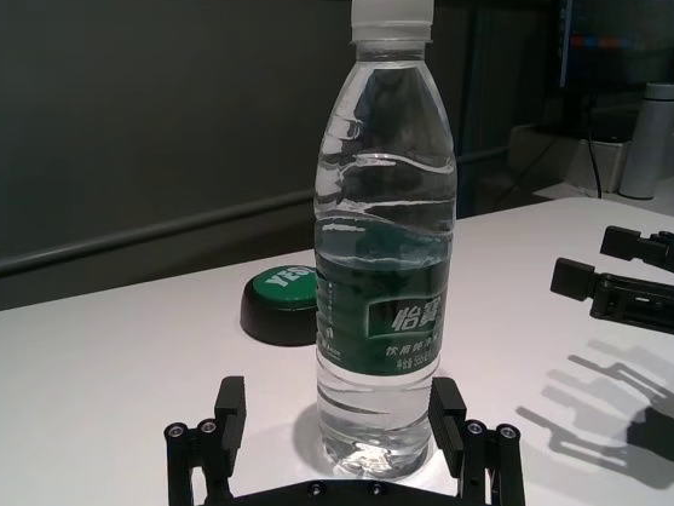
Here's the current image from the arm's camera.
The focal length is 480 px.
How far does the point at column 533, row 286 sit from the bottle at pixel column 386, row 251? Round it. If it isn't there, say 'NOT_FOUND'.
31cm
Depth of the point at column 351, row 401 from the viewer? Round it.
23cm
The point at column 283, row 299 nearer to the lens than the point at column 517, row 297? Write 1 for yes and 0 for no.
1
